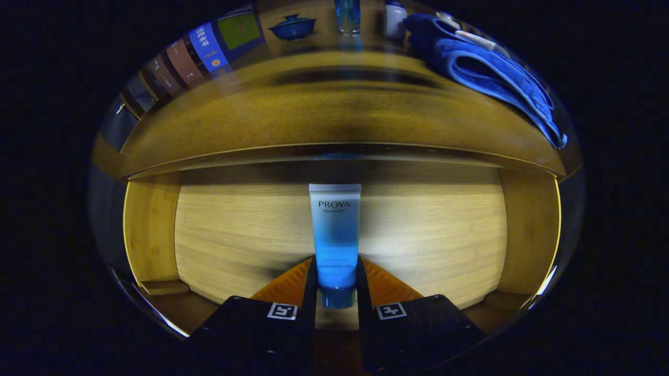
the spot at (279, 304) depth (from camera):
0.063 metres
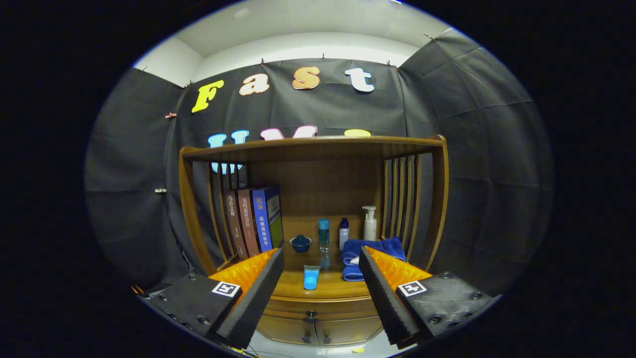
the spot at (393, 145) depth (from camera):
0.267 metres
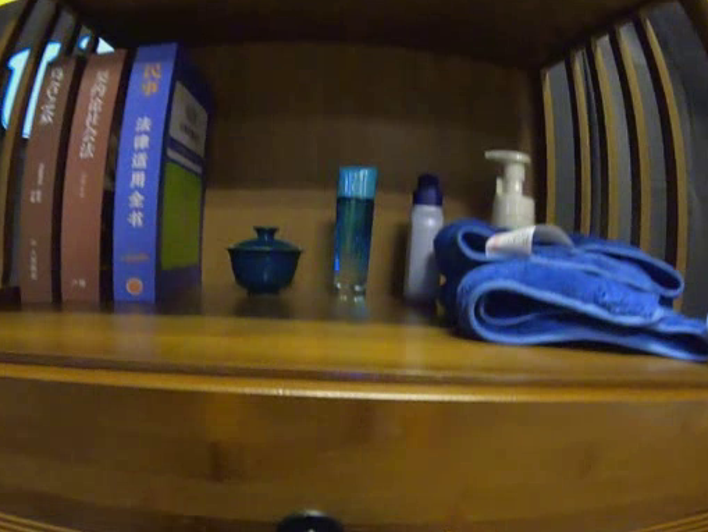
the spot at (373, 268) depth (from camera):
0.521 metres
